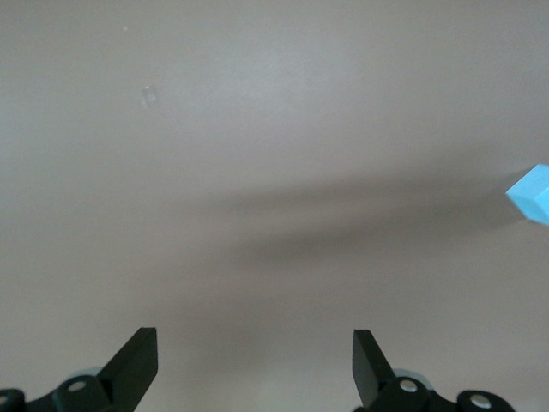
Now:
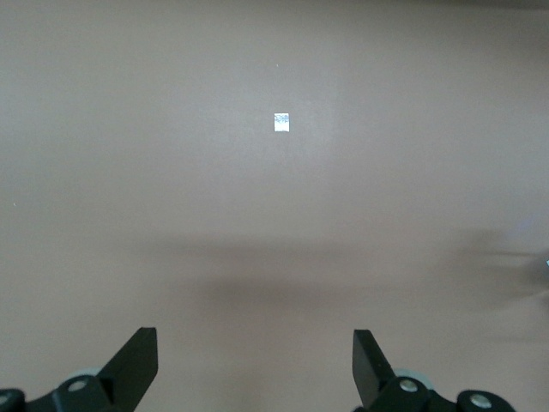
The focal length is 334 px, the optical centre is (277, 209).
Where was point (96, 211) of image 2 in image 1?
out of view
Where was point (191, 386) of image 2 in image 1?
hidden
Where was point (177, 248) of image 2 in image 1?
[83, 259]
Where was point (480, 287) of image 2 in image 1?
[426, 242]
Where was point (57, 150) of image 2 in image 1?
out of view
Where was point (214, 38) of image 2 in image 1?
[45, 14]
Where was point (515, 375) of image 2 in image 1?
[480, 327]
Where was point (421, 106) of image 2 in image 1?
[312, 43]
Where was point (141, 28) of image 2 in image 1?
out of view
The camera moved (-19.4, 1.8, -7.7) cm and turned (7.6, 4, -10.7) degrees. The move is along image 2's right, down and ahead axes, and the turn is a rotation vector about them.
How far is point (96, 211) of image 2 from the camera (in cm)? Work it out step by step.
In image 1: out of view, so can't triangulate
Depth by eye ≈ 57.0 cm
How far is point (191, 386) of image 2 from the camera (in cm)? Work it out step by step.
In image 1: hidden, so can't triangulate
Depth by eye ≈ 61.7 cm
